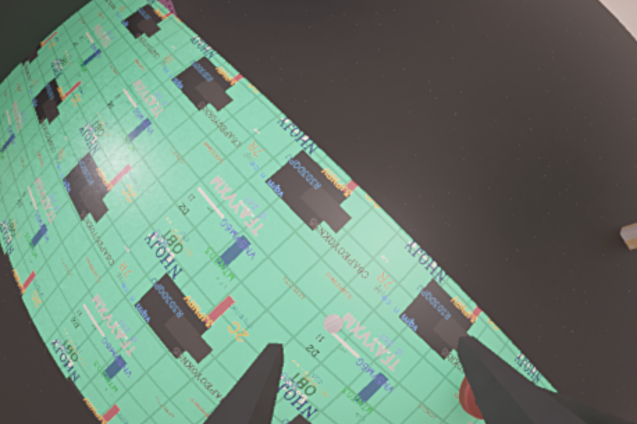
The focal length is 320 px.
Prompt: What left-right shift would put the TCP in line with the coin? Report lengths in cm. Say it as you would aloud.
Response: Two centimetres to the left

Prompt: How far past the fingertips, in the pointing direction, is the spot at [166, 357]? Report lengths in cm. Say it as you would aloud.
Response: Twenty-one centimetres

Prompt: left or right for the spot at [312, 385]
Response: Left

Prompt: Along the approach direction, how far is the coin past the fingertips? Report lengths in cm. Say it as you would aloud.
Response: Twenty-six centimetres

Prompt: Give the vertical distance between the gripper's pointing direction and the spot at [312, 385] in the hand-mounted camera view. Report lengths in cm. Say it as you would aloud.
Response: Twenty-one centimetres down

